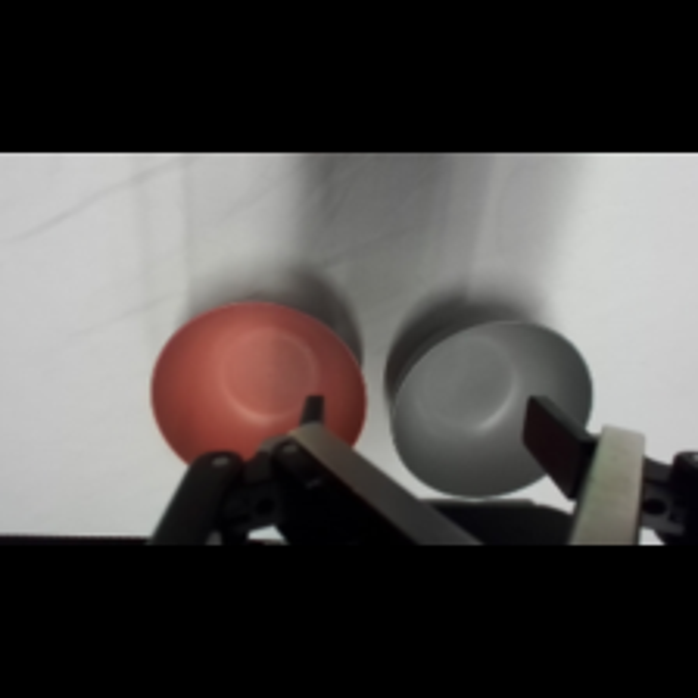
Between the pink bowl seen at (257, 384) and the spot at pixel (14, 415), the distance is 23.4 centimetres.
The straight-line distance between the grey bowl seen at (490, 394) and the spot at pixel (160, 437) is 33.5 centimetres.
Seen from the camera, the grey bowl seen at (490, 394) lies at a depth of 37.9 centimetres.
Along the camera's viewing axis, the pink bowl seen at (257, 384) is 36.1 centimetres out.
The spot at pixel (14, 415) appears at a camera distance of 36.0 centimetres.
